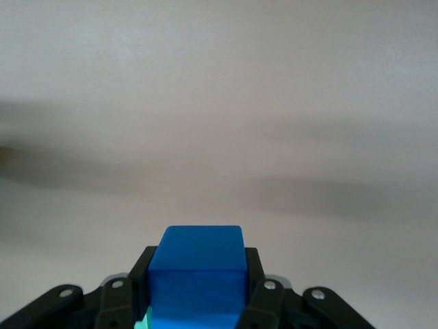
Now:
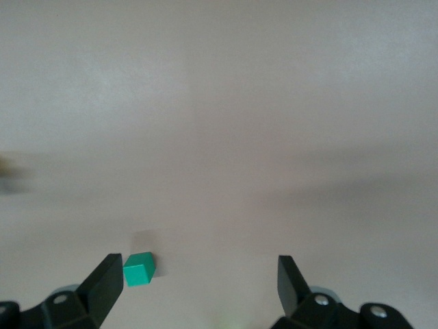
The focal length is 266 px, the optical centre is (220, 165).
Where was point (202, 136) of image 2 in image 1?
[252, 184]
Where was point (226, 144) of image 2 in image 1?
[279, 200]
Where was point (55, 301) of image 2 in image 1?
on the gripper
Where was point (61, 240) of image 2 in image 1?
[54, 258]
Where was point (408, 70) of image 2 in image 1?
out of view
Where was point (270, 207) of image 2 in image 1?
[311, 279]
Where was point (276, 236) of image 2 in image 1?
hidden
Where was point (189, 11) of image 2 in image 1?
[280, 19]
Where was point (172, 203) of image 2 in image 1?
hidden
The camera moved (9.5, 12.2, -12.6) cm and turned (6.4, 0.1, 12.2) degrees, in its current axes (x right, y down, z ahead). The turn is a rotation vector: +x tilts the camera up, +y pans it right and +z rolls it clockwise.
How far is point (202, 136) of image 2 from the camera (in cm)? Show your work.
Same point in image 1: (252, 184)
Lens distortion: small
With the camera's turn undone = (252, 184) rotated by (-6.4, -0.1, -12.2) degrees = (258, 207)
Shift in y = 207 - 136 = 71 px
Pixels from centre = 207 - 165 = 42 px
Depth = (focal length · move down - pixels from centre · move ahead) / shift = (266 · 12.2 - 42 · (-12.6)) / 71 = (3245.2 - (-529.2)) / 71 = 3774.4 / 71 = 53.2 cm
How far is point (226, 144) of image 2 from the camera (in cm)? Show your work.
Same point in image 1: (279, 200)
Lens distortion: small
With the camera's turn undone = (279, 200) rotated by (-6.4, -0.1, -12.2) degrees = (289, 217)
Shift in y = 217 - 144 = 73 px
Pixels from centre = 217 - 165 = 52 px
Depth = (focal length · move down - pixels from centre · move ahead) / shift = (266 · 12.2 - 52 · (-12.6)) / 73 = (3245.2 - (-655.2)) / 73 = 3900.4 / 73 = 53.4 cm
